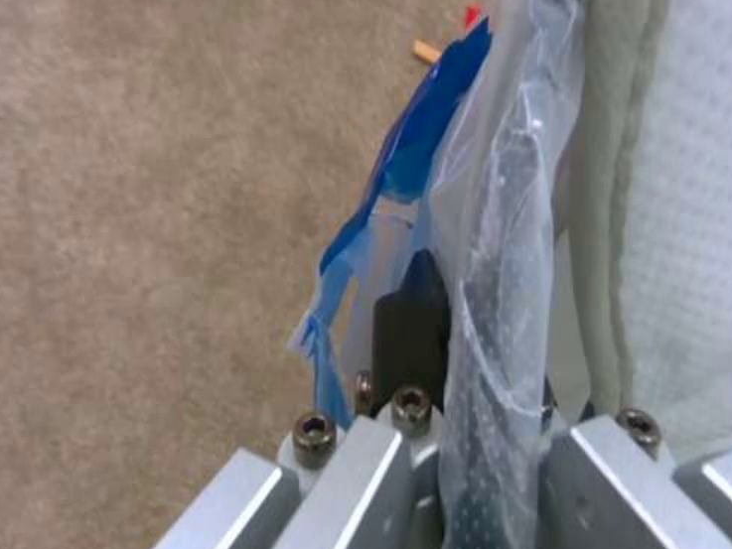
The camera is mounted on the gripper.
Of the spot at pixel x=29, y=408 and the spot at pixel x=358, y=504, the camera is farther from the spot at pixel x=29, y=408.
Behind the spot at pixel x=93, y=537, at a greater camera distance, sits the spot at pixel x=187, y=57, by 11 centimeters.
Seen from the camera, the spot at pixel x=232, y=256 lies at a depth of 41 centimeters.
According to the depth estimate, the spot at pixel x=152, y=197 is 41 centimeters from the camera.
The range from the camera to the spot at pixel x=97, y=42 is 44 centimeters.
